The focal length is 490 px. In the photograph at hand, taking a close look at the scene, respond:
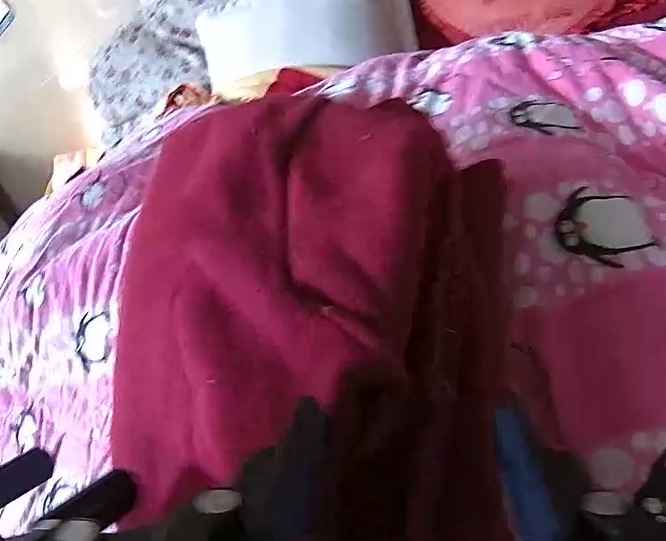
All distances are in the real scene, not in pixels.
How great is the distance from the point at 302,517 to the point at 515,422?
0.158ft

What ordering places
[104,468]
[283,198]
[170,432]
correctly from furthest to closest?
[104,468] → [283,198] → [170,432]

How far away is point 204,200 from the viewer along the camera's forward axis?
0.222 meters

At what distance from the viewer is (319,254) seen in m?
0.182

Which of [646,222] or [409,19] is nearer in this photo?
[646,222]

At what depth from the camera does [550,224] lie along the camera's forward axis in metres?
0.227

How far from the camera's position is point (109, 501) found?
0.512 ft

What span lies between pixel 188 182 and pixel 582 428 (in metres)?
0.215

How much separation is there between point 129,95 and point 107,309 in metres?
0.812

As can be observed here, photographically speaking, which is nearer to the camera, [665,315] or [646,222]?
[665,315]

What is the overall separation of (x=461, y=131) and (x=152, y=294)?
0.781 feet

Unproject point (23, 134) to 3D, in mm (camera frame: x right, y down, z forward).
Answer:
(-1193, -507, 1518)

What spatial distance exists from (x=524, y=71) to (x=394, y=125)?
218mm

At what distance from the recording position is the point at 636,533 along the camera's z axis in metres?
0.055

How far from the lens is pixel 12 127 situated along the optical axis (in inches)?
59.02

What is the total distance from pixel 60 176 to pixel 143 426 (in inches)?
58.06

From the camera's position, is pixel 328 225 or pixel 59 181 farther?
pixel 59 181

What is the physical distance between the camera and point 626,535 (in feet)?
0.182

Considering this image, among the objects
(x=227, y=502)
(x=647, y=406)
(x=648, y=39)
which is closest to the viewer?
(x=227, y=502)

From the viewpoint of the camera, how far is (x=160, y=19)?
0.917 m

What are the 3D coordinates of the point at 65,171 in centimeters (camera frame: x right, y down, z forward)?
(-87.6, -31.6, 137.9)

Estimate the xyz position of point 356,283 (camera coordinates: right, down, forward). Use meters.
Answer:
(0.008, 0.005, 0.168)

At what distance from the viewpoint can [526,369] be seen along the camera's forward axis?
0.199m
